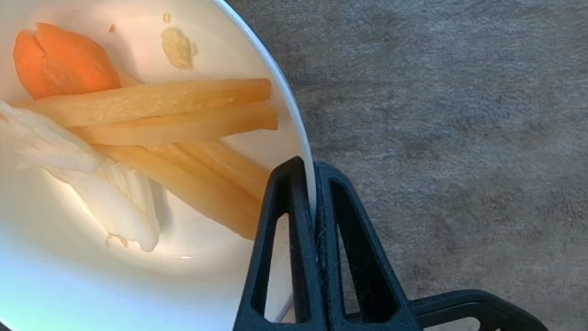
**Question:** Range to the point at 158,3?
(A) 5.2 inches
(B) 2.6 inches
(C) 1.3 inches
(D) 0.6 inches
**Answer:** A

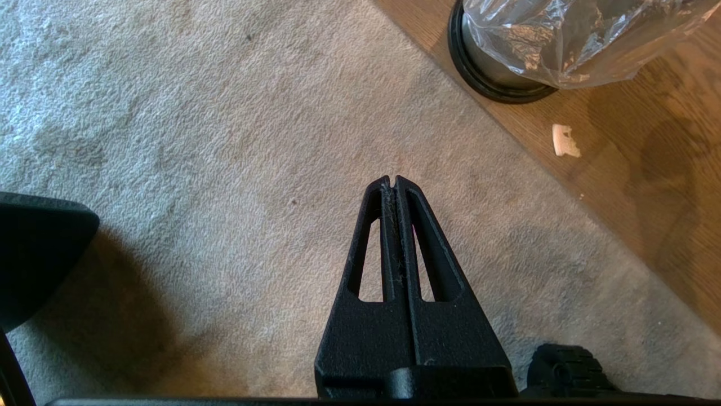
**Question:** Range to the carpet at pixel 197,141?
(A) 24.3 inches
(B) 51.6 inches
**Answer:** A

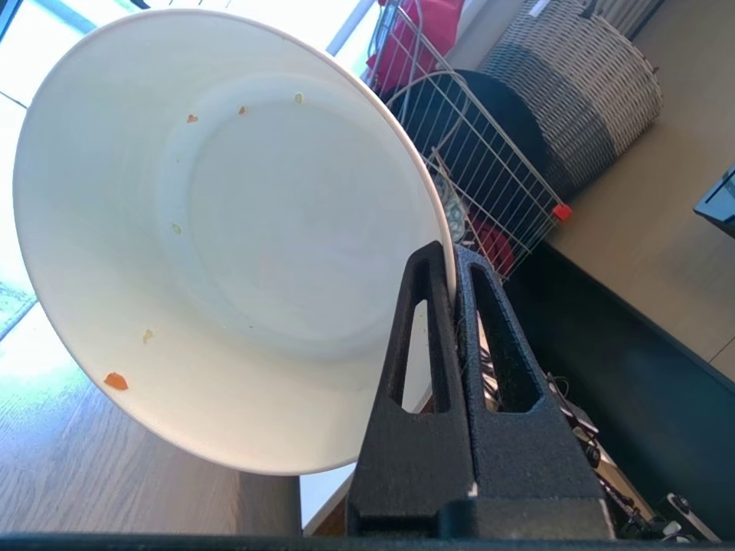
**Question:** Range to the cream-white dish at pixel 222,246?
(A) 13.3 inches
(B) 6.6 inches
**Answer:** B

